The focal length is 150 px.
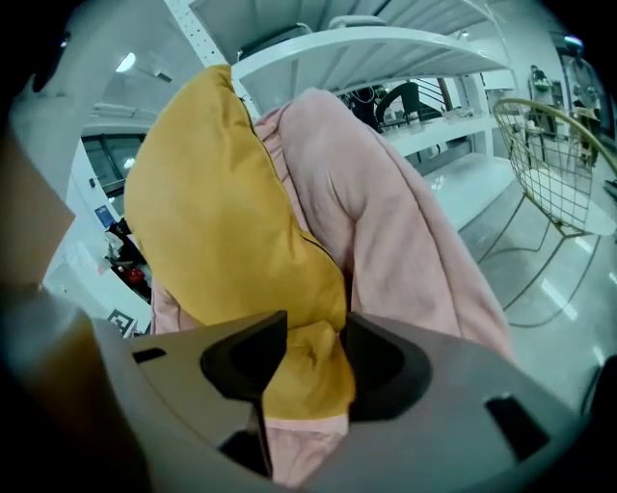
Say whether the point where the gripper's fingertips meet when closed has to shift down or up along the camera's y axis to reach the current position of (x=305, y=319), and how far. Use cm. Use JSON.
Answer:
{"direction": "down", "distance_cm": 4.4}

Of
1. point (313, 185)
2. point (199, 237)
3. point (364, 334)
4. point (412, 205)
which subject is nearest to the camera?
point (364, 334)

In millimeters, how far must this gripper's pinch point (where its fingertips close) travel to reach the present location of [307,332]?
80

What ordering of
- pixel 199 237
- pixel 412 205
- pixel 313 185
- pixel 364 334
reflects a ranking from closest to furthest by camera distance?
pixel 364 334, pixel 412 205, pixel 199 237, pixel 313 185

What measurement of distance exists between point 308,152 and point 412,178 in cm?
14.6

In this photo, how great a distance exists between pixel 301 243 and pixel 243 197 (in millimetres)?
81

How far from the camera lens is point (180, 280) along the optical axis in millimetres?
160

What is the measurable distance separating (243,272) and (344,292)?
0.139 meters

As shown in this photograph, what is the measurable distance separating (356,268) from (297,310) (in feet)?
0.288

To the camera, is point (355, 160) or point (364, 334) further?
point (355, 160)

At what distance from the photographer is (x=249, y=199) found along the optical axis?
0.141m

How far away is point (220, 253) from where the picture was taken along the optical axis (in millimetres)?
146

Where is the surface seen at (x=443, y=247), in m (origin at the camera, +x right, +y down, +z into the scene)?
(0.107, 0.003, 0.096)

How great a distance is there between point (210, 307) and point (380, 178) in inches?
10.19

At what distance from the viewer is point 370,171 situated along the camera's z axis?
138 mm

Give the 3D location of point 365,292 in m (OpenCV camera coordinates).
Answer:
(0.054, 0.051, 0.143)

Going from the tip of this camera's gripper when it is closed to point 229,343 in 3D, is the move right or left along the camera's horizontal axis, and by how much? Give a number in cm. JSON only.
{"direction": "left", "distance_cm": 2.7}

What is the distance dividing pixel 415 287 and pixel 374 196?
0.301 feet

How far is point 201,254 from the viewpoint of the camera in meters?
0.147

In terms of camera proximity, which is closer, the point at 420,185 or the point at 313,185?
the point at 420,185

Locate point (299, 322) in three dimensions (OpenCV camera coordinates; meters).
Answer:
(-0.018, 0.100, 0.172)

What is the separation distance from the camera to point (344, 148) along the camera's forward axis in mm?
157

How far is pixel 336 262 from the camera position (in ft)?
0.690

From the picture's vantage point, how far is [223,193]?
0.432ft

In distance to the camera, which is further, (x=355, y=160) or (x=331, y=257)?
(x=331, y=257)

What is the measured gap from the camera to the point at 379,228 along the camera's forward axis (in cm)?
13.3

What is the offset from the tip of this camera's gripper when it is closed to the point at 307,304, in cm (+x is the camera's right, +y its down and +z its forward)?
(-0.1, 2.3, 6.7)
